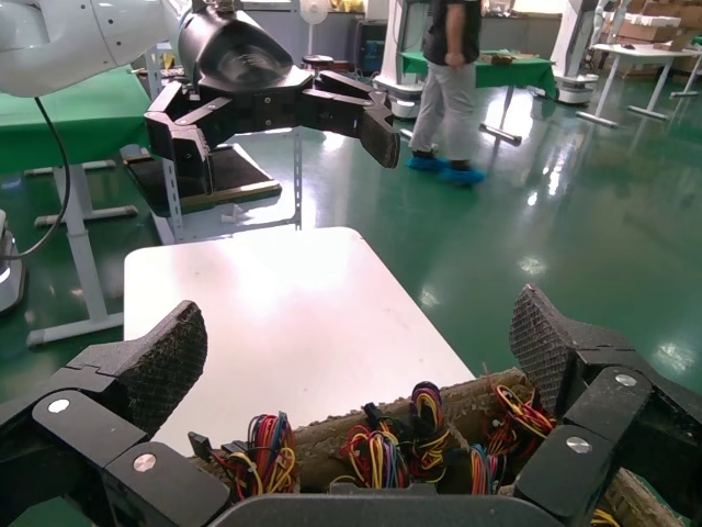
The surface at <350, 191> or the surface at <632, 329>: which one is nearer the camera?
the surface at <632, 329>

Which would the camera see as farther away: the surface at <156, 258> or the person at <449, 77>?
the person at <449, 77>

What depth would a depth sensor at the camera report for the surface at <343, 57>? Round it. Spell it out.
five hundred sixty-eight centimetres

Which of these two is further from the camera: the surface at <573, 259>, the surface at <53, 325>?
the surface at <573, 259>

